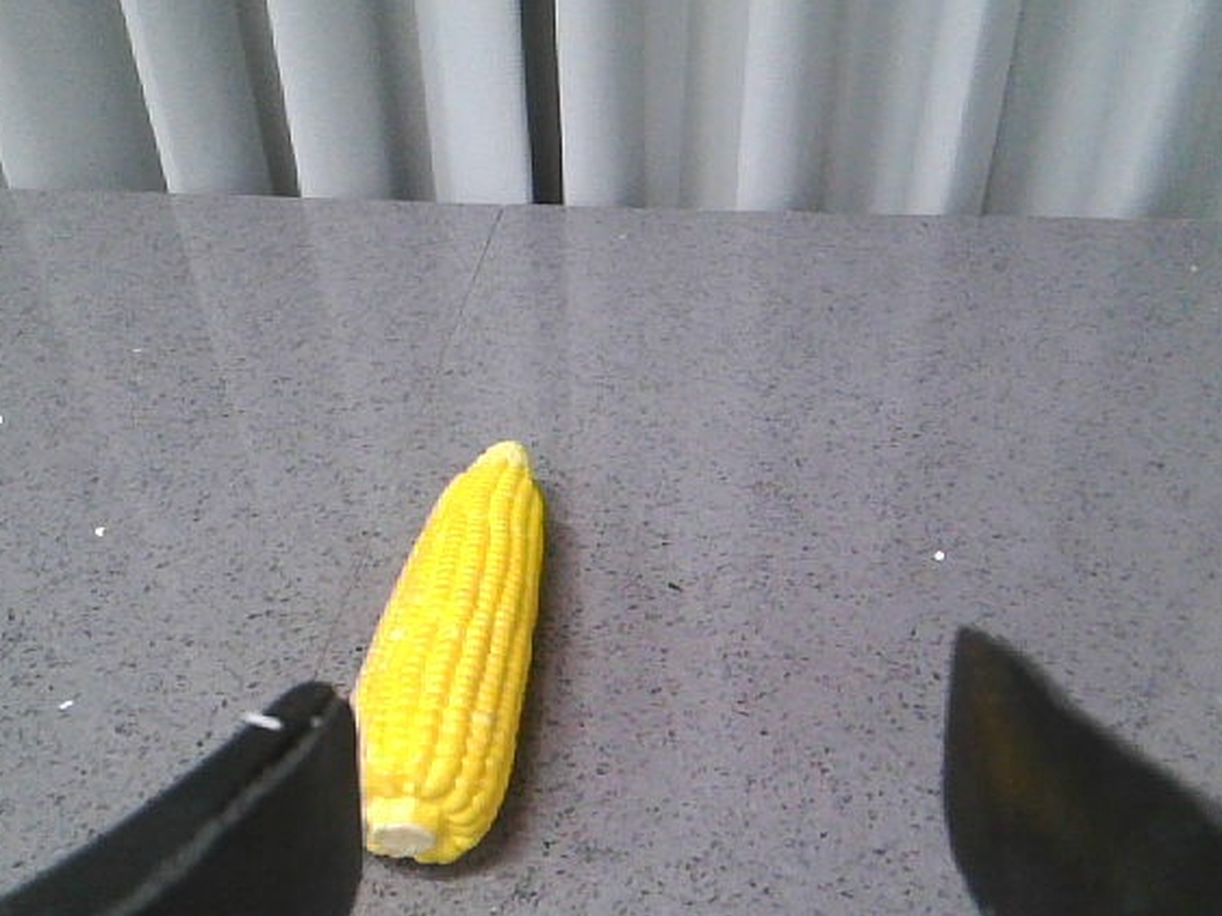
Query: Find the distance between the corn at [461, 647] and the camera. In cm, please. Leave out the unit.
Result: 32.0
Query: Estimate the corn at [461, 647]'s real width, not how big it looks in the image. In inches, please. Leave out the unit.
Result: 1.9
